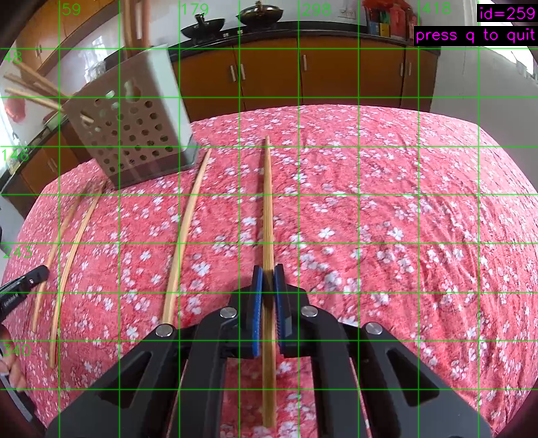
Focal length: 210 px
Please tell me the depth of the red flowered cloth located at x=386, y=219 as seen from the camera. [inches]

~5.9 in

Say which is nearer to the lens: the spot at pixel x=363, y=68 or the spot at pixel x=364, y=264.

The spot at pixel x=364, y=264

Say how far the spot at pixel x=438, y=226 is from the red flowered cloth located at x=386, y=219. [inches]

~2.1 in

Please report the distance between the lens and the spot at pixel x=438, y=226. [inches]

~5.4 in

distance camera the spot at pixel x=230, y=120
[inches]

~11.9 in

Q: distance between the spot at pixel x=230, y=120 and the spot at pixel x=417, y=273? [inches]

~12.5 in

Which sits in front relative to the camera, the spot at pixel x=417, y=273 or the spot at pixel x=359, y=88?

The spot at pixel x=417, y=273

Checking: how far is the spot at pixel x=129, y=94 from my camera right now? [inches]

~5.6 in

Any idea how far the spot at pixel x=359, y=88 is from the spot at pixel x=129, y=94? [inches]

~59.7 in

